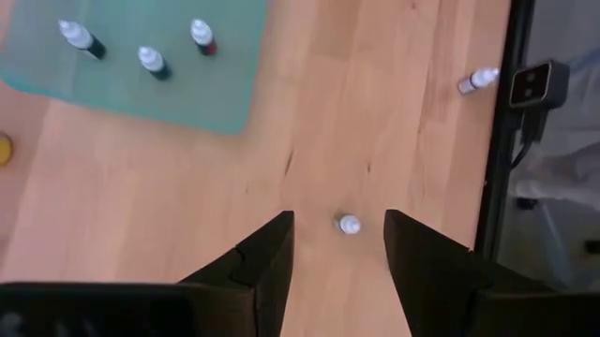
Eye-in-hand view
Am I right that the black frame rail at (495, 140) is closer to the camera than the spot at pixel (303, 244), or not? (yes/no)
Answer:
no
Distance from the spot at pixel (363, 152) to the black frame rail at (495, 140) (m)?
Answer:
0.170 m
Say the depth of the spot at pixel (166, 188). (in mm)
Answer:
300 mm
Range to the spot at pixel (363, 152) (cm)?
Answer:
33.6 cm
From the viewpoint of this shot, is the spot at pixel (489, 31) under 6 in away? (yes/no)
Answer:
no
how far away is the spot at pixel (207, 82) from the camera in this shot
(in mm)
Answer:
310 mm
